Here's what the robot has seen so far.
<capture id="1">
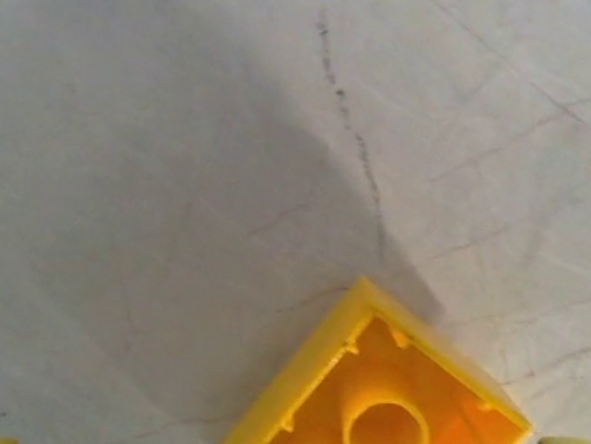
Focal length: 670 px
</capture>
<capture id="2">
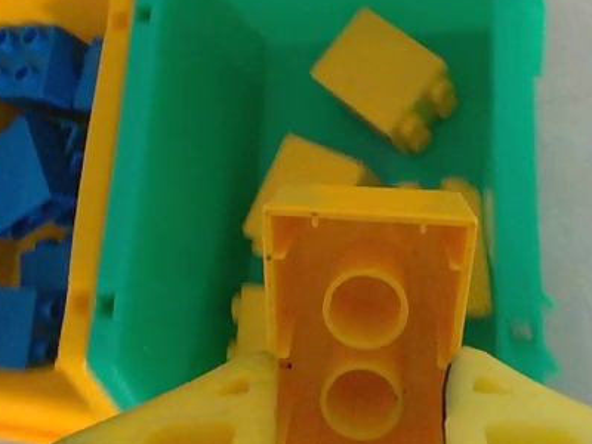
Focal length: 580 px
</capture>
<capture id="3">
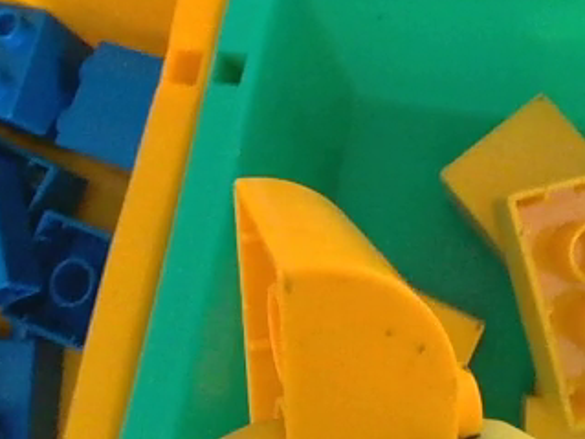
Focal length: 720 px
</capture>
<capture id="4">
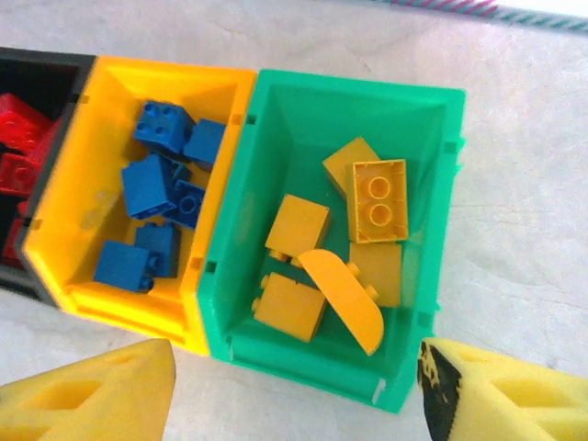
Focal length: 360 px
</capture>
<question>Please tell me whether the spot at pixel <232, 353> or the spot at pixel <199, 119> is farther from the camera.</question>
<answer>the spot at pixel <199, 119></answer>
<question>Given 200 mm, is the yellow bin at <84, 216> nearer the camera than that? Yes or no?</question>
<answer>no</answer>
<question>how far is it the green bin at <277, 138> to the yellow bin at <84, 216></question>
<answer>approx. 147 mm</answer>
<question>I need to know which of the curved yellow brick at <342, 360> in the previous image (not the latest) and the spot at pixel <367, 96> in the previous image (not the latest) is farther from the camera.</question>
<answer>the spot at pixel <367, 96> in the previous image (not the latest)</answer>
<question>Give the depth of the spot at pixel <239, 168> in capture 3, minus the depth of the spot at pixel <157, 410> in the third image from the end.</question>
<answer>63 mm</answer>
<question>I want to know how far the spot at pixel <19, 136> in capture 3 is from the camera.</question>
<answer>approx. 231 mm</answer>
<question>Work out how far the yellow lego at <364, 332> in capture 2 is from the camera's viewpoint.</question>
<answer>approx. 84 mm</answer>
